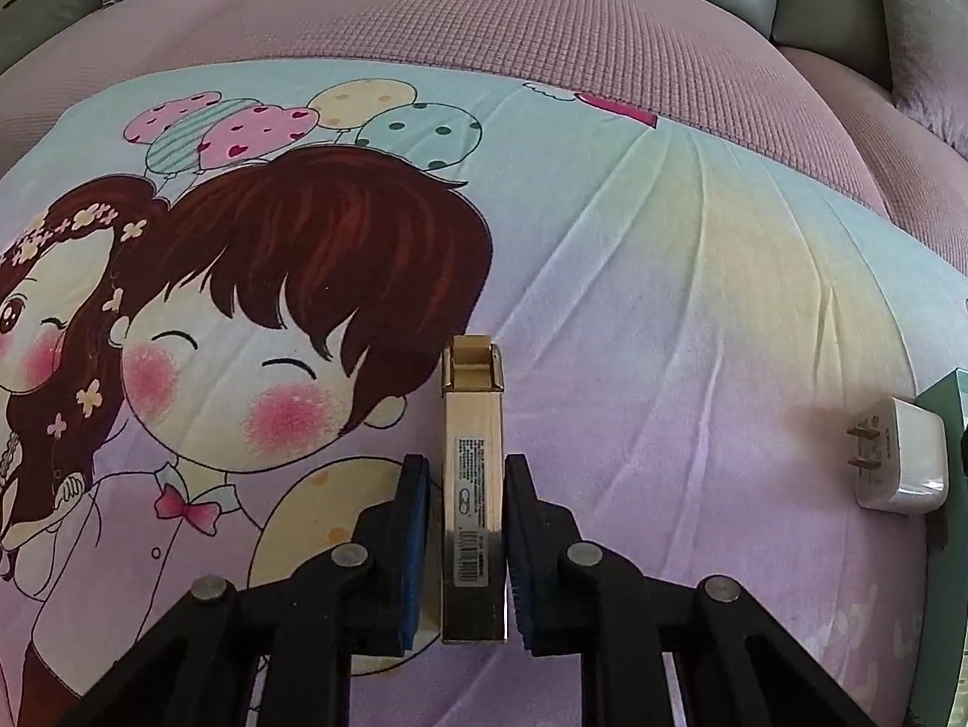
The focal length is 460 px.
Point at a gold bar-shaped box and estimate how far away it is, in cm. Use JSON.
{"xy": [475, 561], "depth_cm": 9.7}
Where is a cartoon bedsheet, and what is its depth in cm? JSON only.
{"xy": [165, 369], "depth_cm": 13.4}
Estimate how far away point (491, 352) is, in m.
0.122
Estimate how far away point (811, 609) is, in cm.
10.1
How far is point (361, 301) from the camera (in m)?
0.148
